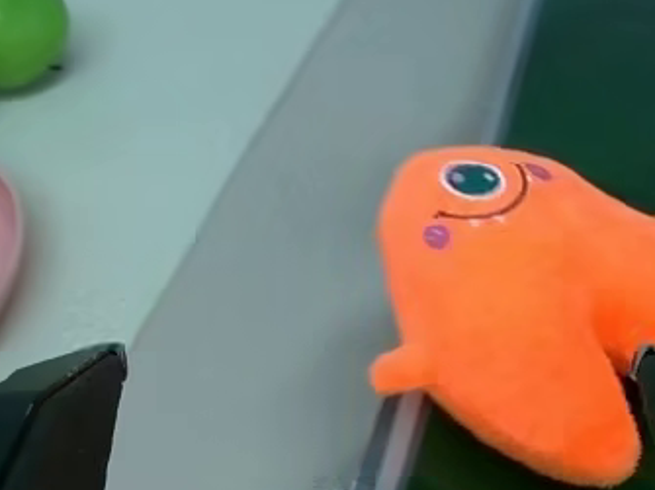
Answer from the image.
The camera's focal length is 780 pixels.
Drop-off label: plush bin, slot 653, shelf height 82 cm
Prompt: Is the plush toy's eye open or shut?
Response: The plush toy's eye is open.

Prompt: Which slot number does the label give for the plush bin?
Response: Slot 653

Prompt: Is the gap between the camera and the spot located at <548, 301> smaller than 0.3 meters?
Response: yep

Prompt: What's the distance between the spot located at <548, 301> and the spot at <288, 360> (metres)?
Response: 0.14

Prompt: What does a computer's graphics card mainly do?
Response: It processes and produces the images shown on the screen.

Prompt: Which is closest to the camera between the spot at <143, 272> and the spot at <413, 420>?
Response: spot at <413, 420>

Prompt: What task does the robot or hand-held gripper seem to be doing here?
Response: It seems to be picking up or moving a soft plush toy.

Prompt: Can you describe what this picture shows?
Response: An orange one-eyed plush toy with a smile lies across the edge of a pale surface and a dark green area, with a green round object and part of a pink item at the left and dark gripper parts at the edges.

